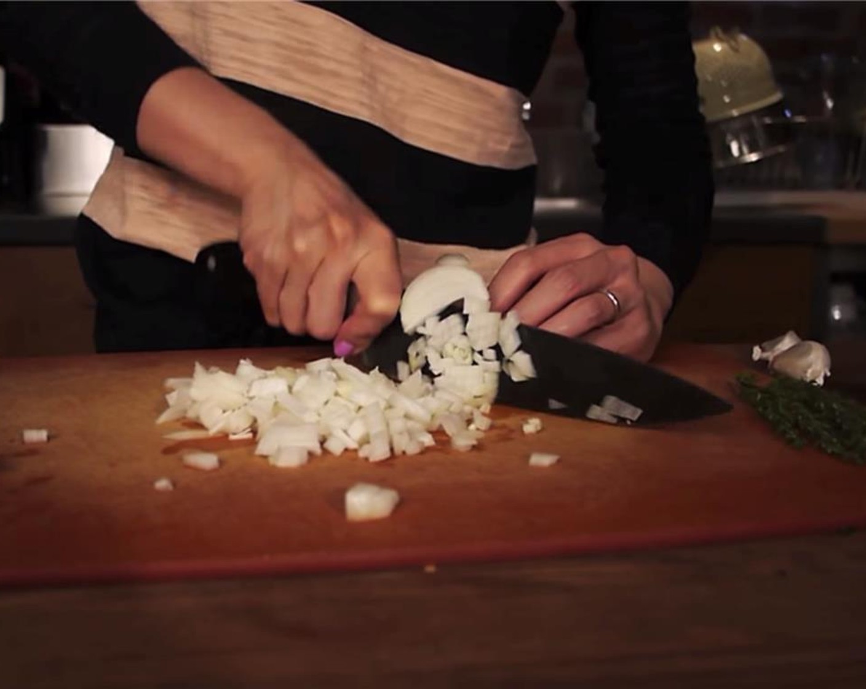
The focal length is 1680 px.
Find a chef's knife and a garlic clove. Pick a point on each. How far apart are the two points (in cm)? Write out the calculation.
Chef's knife: at (574, 378), depth ≈ 86.7 cm
Garlic clove: at (804, 362), depth ≈ 93.0 cm
Offset in the image plane ≈ 13.3 cm
Depth offset = 93.0 - 86.7 = 6.3 cm
Total distance = √(offset in the image plane² + depth offset²) = √(13.3² + 6.3²) = 14.7 cm
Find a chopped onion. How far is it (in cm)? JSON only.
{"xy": [369, 502], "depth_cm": 72.6}
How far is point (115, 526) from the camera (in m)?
0.72
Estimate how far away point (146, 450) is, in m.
0.81
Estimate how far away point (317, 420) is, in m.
0.82
